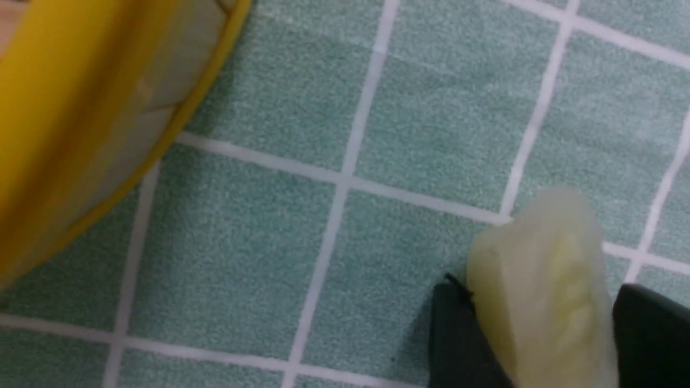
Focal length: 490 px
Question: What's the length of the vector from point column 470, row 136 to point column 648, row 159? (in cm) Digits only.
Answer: 4.6

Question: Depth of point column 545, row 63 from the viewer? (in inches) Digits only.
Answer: 4.3

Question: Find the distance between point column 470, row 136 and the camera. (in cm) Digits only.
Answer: 11.1

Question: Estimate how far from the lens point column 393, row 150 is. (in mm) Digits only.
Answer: 109

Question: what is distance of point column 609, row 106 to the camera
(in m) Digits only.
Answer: 0.115

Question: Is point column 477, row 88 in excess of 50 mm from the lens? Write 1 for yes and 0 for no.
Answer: 1

